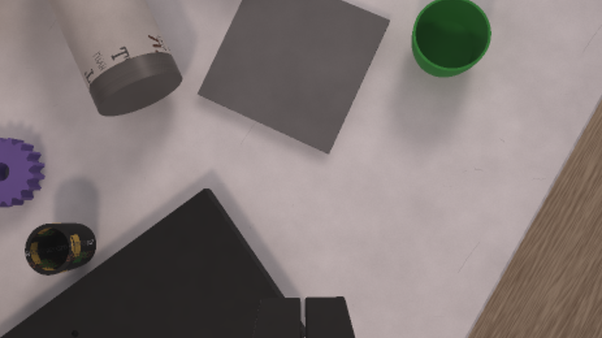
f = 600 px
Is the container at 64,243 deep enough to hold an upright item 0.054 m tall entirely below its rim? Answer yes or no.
No.

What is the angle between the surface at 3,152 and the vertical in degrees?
90

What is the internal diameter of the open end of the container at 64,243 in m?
0.027

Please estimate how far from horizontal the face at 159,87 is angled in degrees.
90

